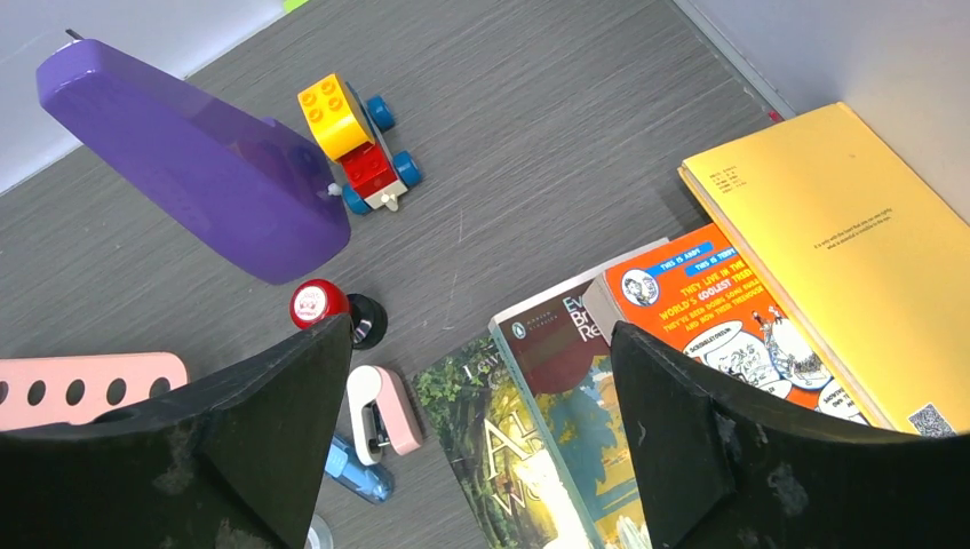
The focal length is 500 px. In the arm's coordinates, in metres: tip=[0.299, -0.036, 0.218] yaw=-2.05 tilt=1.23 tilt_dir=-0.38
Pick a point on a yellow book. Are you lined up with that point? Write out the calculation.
Yellow book: pixel (850, 239)
Spot straight below the gripper: (554, 388)
Error right in the image ~ 0.181 m
Error up in the image ~ 0.084 m
Image right, in the arm's axes = (cos(yaw), sin(yaw)) = (cos(-2.05), sin(-2.05)) = (-0.461, -0.887)
Image up, in the arm's axes = (-sin(yaw), cos(yaw)) = (0.887, -0.461)
Move = error right * image right + error up * image up = 0.181 * (-0.461, -0.887) + 0.084 * (0.887, -0.461) = (-0.009, -0.199) m
Goal = tip + move = (0.299, -0.036) + (-0.009, -0.199) = (0.290, -0.235) m
Length of the move = sqrt((-0.009)**2 + (-0.199)**2) = 0.199 m
Lined up (within 0.02 m)? 0.199 >= 0.02, so no
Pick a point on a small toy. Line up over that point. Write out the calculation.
Small toy: pixel (348, 126)
Spot straight below the gripper: (554, 388)
Error right in the image ~ -0.129 m
Error up in the image ~ 0.177 m
Image right, in the arm's axes = (cos(yaw), sin(yaw)) = (cos(-2.05), sin(-2.05)) = (-0.461, -0.887)
Image up, in the arm's axes = (-sin(yaw), cos(yaw)) = (0.887, -0.461)
Move = error right * image right + error up * image up = -0.129 * (-0.461, -0.887) + 0.177 * (0.887, -0.461) = (0.216, 0.033) m
Goal = tip + move = (0.299, -0.036) + (0.216, 0.033) = (0.515, -0.003) m
Length of the move = sqrt(0.216**2 + 0.033**2) = 0.219 m
Lined up to begin with (within 0.02 m)? 0.219 >= 0.02, so no
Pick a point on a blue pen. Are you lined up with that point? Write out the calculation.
Blue pen: pixel (365, 479)
Spot straight below the gripper: (554, 388)
Error right in the image ~ -0.138 m
Error up in the image ~ -0.056 m
Image right, in the arm's axes = (cos(yaw), sin(yaw)) = (cos(-2.05), sin(-2.05)) = (-0.461, -0.887)
Image up, in the arm's axes = (-sin(yaw), cos(yaw)) = (0.887, -0.461)
Move = error right * image right + error up * image up = -0.138 * (-0.461, -0.887) + (-0.056) * (0.887, -0.461) = (0.014, 0.148) m
Goal = tip + move = (0.299, -0.036) + (0.014, 0.148) = (0.313, 0.112) m
Length of the move = sqrt(0.014**2 + 0.148**2) = 0.149 m
Lined up (within 0.02 m)? 0.149 >= 0.02, so no
